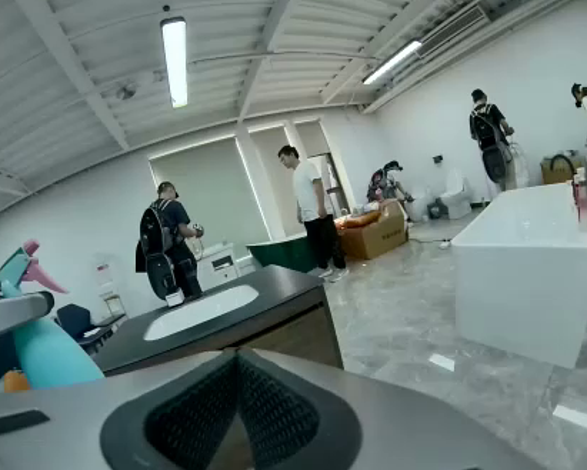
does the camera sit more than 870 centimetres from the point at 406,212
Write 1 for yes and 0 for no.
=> 0
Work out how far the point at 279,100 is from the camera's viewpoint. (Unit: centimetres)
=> 367.5 centimetres
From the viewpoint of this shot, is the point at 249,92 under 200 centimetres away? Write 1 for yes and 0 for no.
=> 0
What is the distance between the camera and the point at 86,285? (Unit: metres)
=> 2.318 metres
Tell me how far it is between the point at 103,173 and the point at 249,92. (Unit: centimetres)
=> 263.8 centimetres
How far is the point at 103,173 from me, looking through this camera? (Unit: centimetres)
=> 251.6 centimetres
